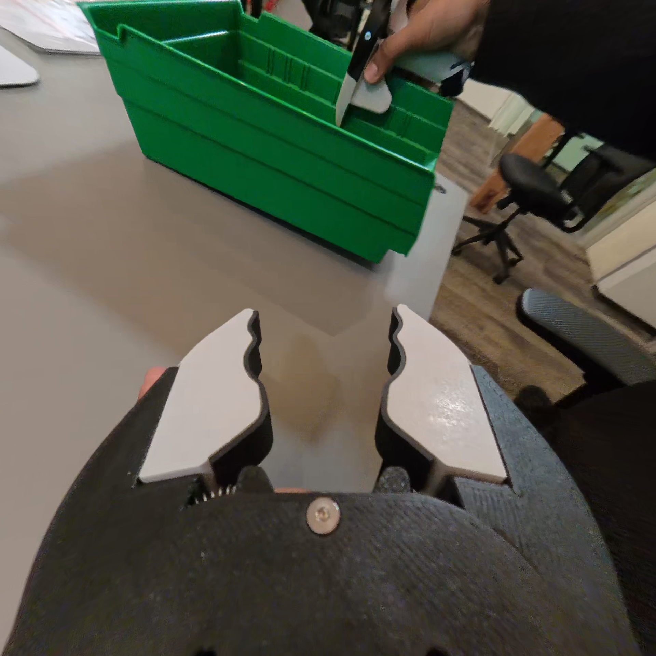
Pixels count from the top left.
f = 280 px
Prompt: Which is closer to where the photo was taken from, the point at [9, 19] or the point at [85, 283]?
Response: point at [85, 283]

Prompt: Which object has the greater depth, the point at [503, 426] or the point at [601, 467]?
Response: point at [601, 467]

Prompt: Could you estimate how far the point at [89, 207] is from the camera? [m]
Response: 0.222

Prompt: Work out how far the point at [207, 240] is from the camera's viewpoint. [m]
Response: 0.249

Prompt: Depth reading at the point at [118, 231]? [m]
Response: 0.221

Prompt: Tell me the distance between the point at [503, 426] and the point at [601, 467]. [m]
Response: 0.233

